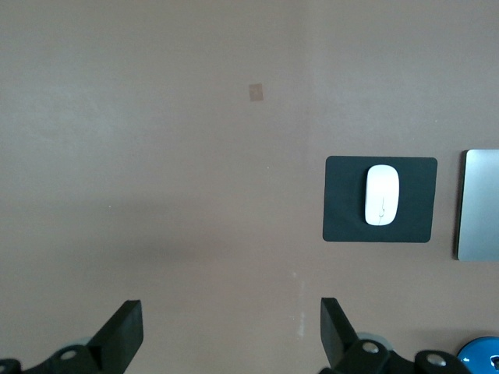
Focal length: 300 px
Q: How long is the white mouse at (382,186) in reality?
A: 11.3 cm
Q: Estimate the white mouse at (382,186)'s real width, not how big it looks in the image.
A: 6.1 cm
